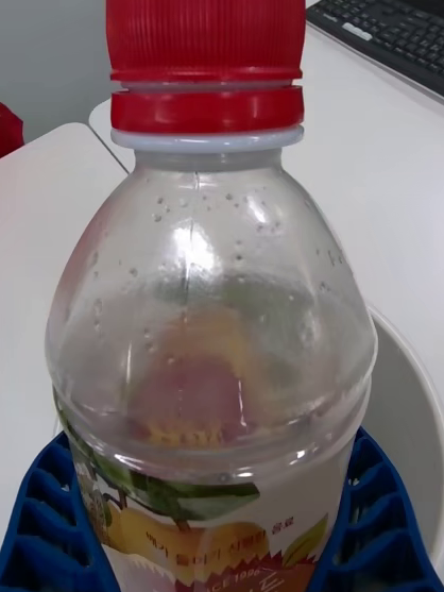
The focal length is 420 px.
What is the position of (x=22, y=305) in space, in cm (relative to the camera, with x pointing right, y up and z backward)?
(-25.6, -1.2, -52.7)

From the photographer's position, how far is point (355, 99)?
2.083 feet

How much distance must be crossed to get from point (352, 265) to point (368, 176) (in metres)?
0.142

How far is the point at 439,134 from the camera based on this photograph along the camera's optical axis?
1.924ft

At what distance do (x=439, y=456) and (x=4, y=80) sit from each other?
150.9 cm

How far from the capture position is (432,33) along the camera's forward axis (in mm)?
658

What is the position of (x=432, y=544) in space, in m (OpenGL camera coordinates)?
(0.095, -0.112, -0.193)

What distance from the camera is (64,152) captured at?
646 millimetres

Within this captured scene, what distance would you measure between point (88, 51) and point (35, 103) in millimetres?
249

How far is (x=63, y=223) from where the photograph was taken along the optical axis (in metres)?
0.581

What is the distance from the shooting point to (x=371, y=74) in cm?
65.7

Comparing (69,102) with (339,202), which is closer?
(339,202)

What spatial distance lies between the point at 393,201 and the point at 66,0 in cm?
121.2

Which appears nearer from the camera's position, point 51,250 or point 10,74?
point 51,250

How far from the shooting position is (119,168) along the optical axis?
0.622 meters

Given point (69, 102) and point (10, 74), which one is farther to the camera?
point (69, 102)

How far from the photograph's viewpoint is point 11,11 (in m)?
1.134

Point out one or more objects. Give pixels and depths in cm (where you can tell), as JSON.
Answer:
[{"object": "bottle", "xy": [207, 291]}, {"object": "keyboard", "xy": [405, 20], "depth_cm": 68.2}]
